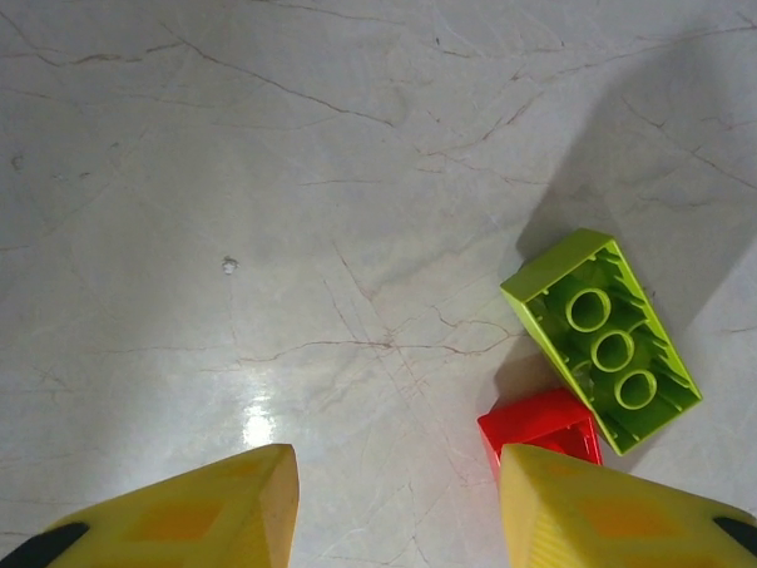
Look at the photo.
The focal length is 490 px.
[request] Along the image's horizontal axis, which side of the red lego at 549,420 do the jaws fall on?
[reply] Left
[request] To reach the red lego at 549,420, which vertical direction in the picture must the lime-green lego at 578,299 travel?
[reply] Down
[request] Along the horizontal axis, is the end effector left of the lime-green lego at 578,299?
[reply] Yep
